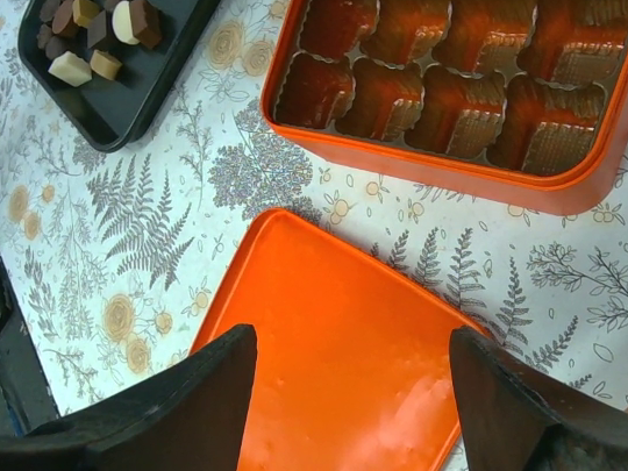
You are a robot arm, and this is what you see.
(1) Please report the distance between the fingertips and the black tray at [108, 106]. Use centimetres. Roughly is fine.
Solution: 42
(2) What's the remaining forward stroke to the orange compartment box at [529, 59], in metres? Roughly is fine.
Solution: 0.15
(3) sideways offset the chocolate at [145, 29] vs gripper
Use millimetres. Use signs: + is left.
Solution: 173
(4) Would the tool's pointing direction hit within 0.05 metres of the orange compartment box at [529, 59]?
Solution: Nope.
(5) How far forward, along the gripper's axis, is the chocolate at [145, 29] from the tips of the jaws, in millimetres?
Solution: 338
